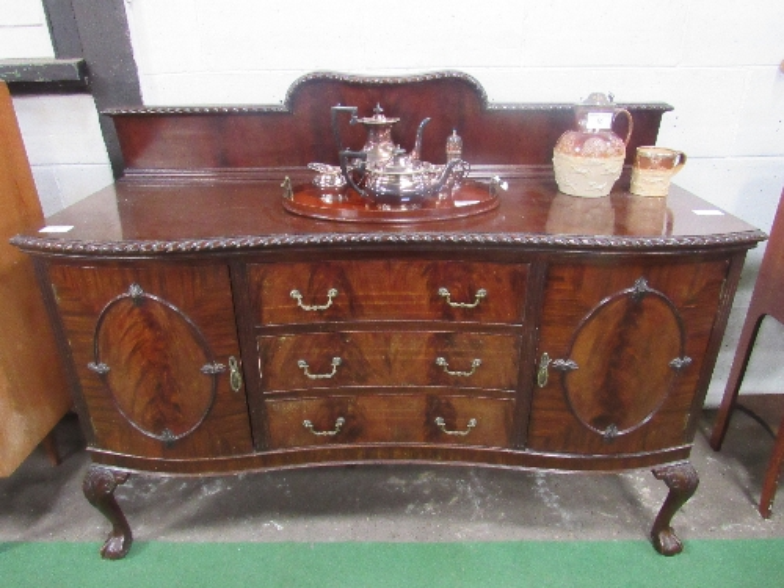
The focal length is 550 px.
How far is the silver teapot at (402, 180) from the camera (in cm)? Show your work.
Edge pixels: (340, 164), (465, 164)
Physical span ≈ 28.8 cm
Apparent span = 465 − 340 = 125 px
Depth = focal length × physical span / apparent span = 550 × 28.8 / 125 = 126.7 cm
